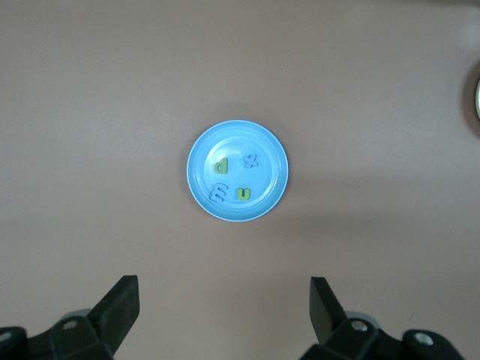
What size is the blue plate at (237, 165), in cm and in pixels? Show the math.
Real size: about 20.0 cm
Edge pixels: (187, 170), (288, 170)
Size in pixels = 288 - 187 = 101 px
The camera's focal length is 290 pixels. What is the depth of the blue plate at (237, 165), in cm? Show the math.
Distance from the camera = focal length * real size / size in pixels = 290 * 20.0 / 101 = 57.4 cm
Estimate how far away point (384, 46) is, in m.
0.586
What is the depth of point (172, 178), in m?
0.595
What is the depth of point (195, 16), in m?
0.569
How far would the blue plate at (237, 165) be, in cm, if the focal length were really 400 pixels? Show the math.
Distance from the camera = focal length * real size / size in pixels = 400 * 20.0 / 101 = 79.2 cm
